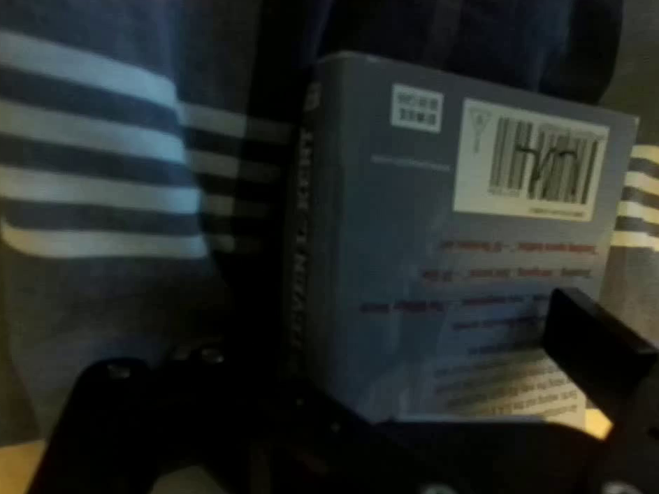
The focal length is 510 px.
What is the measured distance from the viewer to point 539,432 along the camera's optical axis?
95 millimetres

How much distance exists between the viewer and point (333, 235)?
11.5 cm

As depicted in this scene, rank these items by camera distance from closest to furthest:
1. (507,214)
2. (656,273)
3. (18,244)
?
(18,244) → (507,214) → (656,273)

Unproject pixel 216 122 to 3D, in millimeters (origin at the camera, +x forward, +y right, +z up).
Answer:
(119, -27, 29)

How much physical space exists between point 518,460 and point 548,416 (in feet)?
0.268

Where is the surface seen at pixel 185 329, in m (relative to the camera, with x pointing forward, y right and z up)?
(0.121, -0.035, -0.020)

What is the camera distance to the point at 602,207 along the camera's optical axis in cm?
15.6

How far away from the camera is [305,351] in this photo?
120mm

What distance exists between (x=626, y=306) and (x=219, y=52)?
16.3cm

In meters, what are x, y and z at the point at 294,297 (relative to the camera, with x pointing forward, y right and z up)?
(0.121, -0.008, -0.012)

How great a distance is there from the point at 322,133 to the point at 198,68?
3.2cm

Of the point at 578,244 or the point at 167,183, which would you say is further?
the point at 578,244

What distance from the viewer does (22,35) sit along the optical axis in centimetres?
8.8

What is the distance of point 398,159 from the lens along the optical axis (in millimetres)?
121

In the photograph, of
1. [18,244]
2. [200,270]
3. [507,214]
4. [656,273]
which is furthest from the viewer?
[656,273]

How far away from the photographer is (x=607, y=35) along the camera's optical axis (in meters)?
0.171

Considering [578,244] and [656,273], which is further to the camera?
[656,273]

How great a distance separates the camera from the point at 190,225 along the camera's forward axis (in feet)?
0.375

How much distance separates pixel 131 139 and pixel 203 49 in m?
0.029

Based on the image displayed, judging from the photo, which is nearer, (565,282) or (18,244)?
(18,244)

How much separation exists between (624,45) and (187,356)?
0.169 meters

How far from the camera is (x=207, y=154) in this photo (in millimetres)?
119

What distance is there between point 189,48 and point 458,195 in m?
0.073
